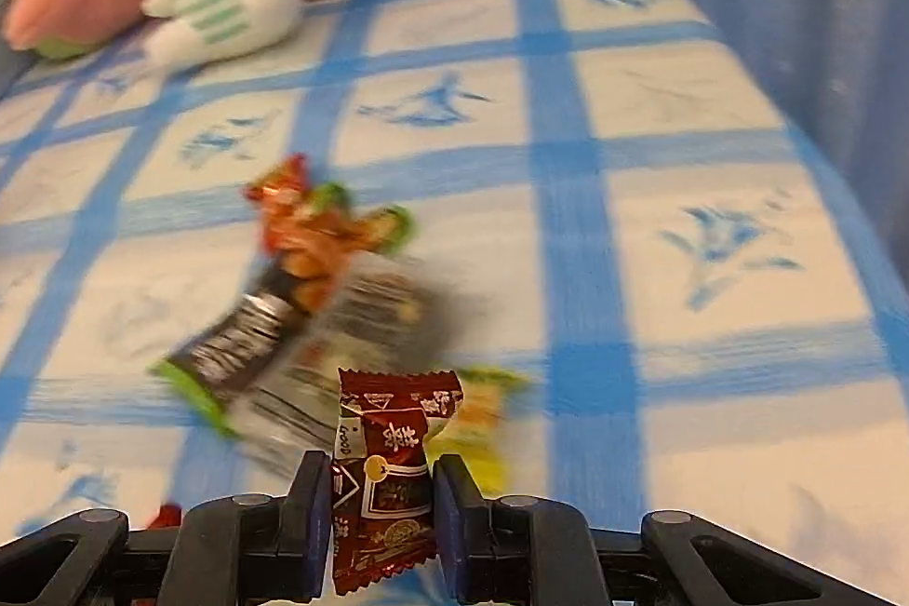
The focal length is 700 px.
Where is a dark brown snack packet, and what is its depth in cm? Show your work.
Position in the image: (385, 414)
Endpoints: (385, 576), (400, 375)
Apparent size = sqrt((400 - 385)^2 + (576 - 375)^2) = 202 px
Physical size: about 4.1 cm
Depth = focal length * physical size / apparent size = 700 * 4.1 / 202 = 14.2 cm
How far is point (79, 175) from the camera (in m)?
0.39
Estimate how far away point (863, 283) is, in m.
0.20
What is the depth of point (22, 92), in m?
0.53
